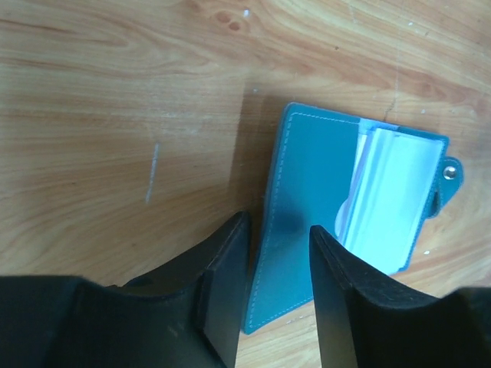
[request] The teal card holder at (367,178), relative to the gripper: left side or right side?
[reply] Right.
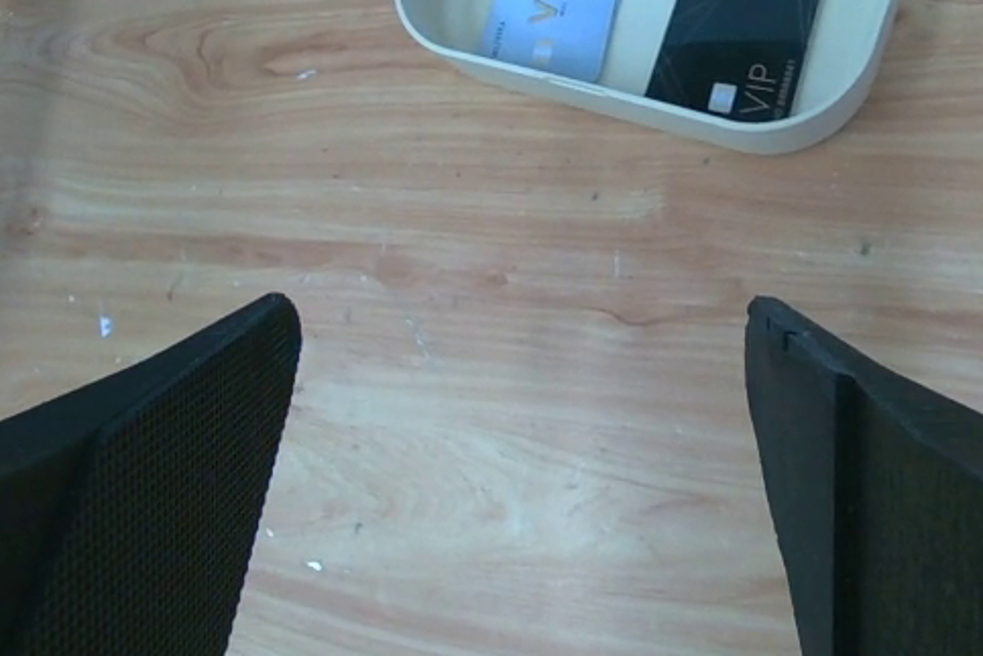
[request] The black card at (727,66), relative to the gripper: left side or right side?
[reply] Right.
